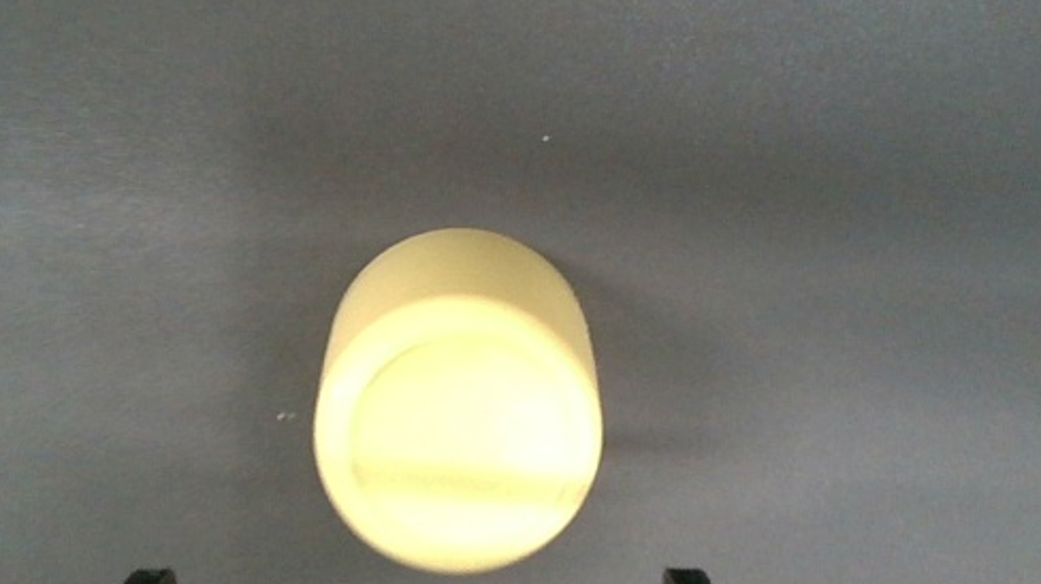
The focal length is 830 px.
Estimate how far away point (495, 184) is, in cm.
24.0
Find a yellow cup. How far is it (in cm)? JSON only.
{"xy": [459, 423], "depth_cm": 15.9}
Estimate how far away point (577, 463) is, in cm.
16.3
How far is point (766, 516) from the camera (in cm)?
25.5
